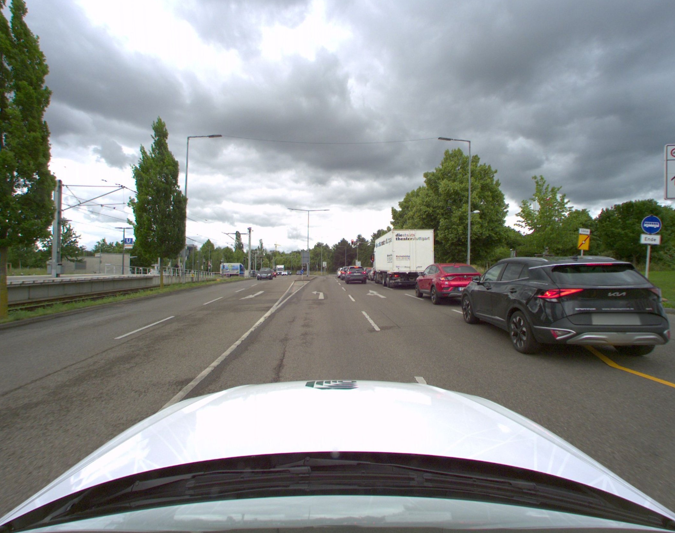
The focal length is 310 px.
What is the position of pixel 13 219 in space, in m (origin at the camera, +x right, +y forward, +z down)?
(-9.27, 8.59, -1.34)

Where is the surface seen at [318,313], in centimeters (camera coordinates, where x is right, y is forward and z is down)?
(-60, 982, 146)

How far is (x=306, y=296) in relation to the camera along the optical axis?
1569 cm

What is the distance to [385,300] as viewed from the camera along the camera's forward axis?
43.6ft

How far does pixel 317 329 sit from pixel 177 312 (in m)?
5.78

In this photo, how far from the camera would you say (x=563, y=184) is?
16.7 metres

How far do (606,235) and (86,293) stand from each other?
2329 inches

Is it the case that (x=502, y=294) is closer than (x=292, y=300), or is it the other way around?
(x=502, y=294)

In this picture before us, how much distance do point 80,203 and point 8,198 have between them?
46.3ft

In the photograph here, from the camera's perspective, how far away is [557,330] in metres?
4.78

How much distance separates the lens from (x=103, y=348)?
18.9 ft

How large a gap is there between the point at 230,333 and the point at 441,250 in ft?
82.6

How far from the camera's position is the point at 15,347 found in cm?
596

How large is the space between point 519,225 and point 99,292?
26.9 m

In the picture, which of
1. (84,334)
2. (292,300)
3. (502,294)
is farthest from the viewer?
(292,300)

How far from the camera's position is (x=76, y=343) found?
6252 millimetres

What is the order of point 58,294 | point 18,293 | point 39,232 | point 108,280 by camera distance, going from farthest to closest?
point 108,280
point 58,294
point 18,293
point 39,232

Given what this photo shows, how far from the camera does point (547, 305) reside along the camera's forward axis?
487cm

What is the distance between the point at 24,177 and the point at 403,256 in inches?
668

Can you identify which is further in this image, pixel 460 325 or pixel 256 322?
pixel 256 322

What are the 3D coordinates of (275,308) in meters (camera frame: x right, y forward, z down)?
(-2.23, 11.15, 1.48)

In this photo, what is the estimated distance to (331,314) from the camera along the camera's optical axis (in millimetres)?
9525

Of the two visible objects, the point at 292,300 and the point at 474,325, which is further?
the point at 292,300
